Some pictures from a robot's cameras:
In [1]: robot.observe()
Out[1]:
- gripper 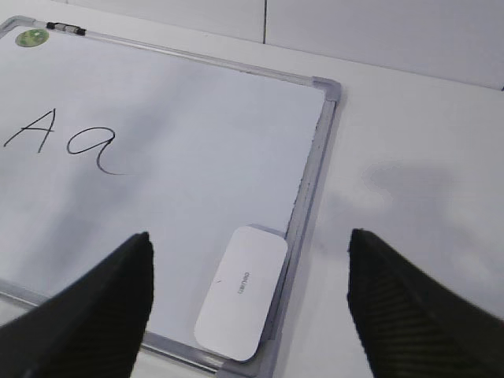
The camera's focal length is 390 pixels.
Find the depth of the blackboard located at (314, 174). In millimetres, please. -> Approx. 508 mm.
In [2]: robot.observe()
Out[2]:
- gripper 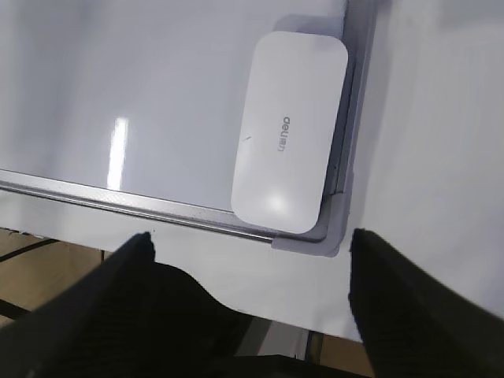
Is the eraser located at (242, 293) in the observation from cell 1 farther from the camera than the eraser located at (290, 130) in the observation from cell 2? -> Yes.
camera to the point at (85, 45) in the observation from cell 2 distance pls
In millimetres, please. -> Approx. 319 mm.
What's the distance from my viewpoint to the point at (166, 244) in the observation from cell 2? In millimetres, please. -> Approx. 327 mm.
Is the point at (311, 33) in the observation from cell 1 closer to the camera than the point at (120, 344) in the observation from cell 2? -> No.
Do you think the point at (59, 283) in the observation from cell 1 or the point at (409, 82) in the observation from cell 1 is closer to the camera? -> The point at (59, 283) in the observation from cell 1.
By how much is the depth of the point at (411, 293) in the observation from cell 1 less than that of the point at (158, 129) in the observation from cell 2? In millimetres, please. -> 227 mm.
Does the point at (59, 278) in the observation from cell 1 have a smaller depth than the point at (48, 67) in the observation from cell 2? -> No.
